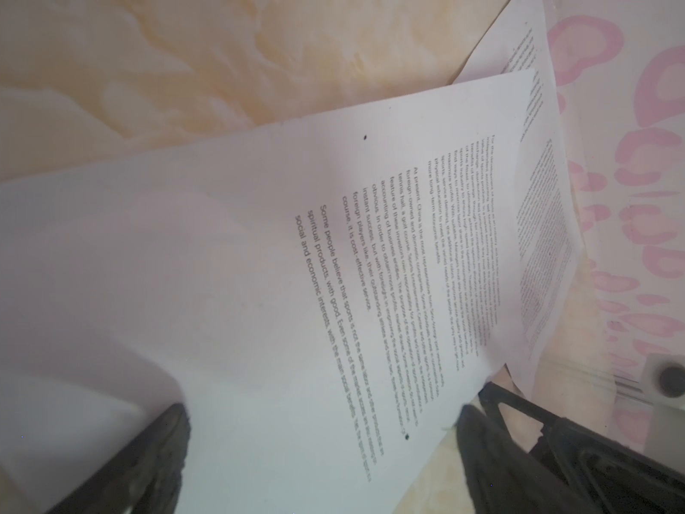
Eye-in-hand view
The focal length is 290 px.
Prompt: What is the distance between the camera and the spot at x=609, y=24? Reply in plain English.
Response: It's about 26.1 centimeters away.

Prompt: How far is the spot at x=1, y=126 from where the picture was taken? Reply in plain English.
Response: The spot at x=1, y=126 sits about 6.3 centimeters away.

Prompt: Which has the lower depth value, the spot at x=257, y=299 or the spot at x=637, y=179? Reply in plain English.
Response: Pretty sure it's the spot at x=257, y=299.

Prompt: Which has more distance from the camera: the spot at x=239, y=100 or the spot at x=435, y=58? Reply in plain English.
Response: It would be the spot at x=435, y=58.

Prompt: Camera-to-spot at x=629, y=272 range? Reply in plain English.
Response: Around 47.2 centimeters.

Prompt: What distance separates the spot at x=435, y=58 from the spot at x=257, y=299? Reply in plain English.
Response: Roughly 15.8 centimeters.

